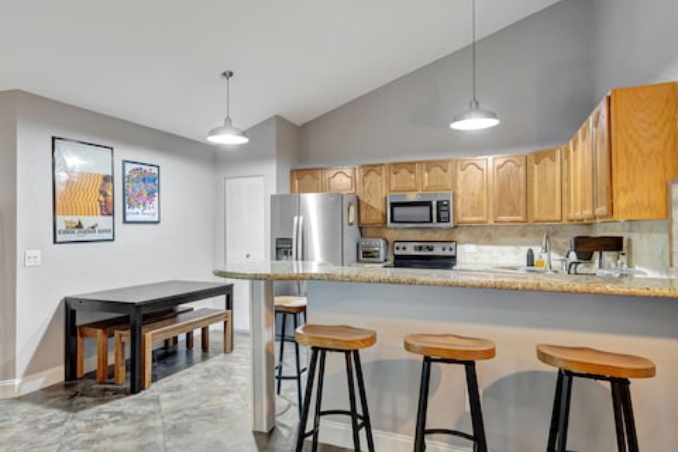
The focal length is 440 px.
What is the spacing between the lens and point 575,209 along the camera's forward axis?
3618 mm

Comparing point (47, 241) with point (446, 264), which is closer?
point (47, 241)

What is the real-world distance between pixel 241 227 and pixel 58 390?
2622 mm

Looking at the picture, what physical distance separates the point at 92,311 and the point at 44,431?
1.17 metres

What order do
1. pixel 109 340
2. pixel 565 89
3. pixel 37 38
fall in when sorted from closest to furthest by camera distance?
pixel 37 38 → pixel 109 340 → pixel 565 89

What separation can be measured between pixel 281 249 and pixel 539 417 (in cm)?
325

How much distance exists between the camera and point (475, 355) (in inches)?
75.1

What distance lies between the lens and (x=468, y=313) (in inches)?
92.5

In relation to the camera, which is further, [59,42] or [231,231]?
[231,231]

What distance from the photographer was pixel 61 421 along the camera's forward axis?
289 centimetres

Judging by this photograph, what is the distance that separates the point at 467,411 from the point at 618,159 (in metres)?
1.56

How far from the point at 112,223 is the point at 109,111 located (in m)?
1.07

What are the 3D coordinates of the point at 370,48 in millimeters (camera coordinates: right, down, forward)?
(304, -1781, 4358)

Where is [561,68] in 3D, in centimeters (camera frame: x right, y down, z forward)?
(235, -168, 472)

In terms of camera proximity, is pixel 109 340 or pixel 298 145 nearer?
pixel 109 340

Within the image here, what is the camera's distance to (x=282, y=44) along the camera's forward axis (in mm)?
3697

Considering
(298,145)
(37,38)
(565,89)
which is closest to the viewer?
(37,38)

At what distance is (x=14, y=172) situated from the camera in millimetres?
3266

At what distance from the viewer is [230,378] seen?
377 cm

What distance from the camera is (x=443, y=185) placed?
486 centimetres

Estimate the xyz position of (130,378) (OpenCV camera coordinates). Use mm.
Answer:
(-1687, 1227, 3470)

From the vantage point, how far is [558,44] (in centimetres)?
473

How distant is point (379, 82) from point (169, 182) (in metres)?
2.76
